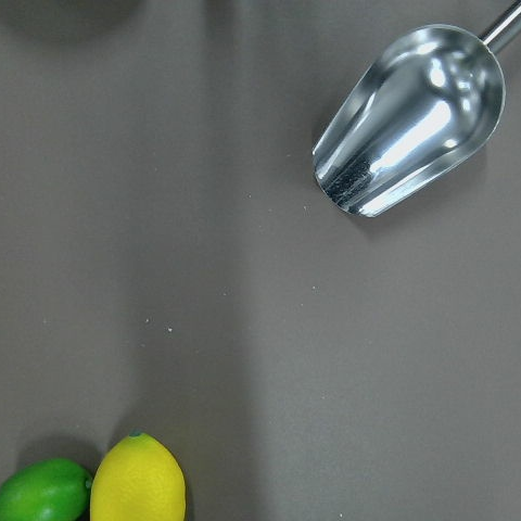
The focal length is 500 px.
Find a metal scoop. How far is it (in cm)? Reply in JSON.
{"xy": [424, 107], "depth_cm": 36.4}
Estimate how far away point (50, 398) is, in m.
0.398
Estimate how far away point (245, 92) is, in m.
0.391
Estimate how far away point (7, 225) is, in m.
0.397
